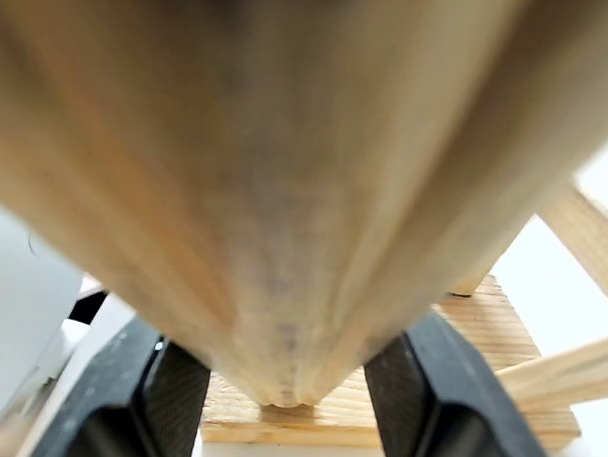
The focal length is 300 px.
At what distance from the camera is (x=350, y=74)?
0.117ft

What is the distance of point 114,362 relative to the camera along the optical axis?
0.059 meters

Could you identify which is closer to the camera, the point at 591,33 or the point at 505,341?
the point at 591,33

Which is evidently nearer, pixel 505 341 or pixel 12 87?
pixel 12 87

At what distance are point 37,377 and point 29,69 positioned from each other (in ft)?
0.755

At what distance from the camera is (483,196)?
4.5cm

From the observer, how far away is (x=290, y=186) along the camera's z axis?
0.042 meters

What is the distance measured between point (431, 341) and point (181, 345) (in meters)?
0.054

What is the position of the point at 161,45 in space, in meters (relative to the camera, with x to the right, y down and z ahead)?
(-0.015, -0.019, 0.033)

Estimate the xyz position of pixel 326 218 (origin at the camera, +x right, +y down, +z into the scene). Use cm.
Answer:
(0.3, -0.1, 4.6)

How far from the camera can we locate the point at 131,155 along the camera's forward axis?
39 millimetres

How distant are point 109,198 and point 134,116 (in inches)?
0.48

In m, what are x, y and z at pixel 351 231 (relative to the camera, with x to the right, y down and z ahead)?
(0.007, 0.000, 0.047)

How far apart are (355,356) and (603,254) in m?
0.136

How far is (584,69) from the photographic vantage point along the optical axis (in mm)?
37

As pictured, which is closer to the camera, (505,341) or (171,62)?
(171,62)

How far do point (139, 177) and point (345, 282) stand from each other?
36mm

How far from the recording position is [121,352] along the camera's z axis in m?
0.060

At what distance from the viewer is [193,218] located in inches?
1.74

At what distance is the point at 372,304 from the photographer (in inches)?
2.32

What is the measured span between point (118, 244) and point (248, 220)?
0.068ft
